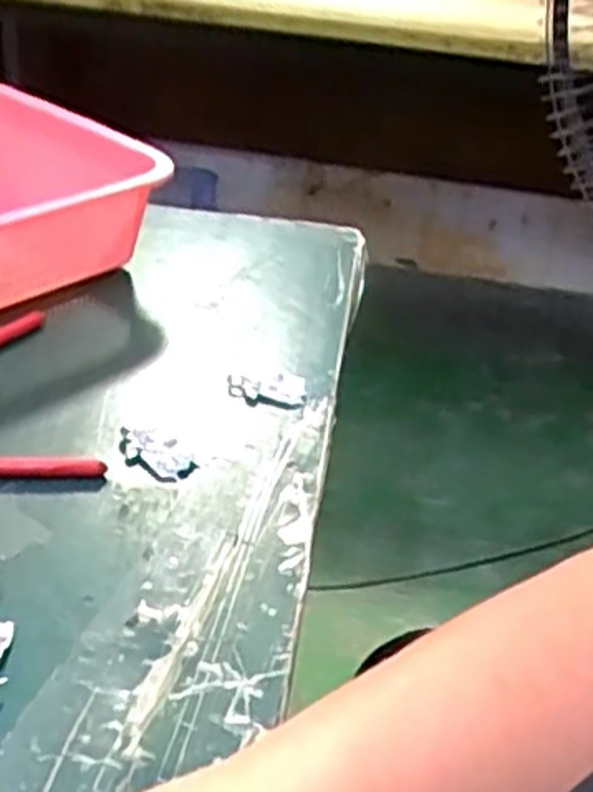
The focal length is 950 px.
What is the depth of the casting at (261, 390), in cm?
52.4
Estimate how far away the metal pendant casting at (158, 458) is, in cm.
47.1
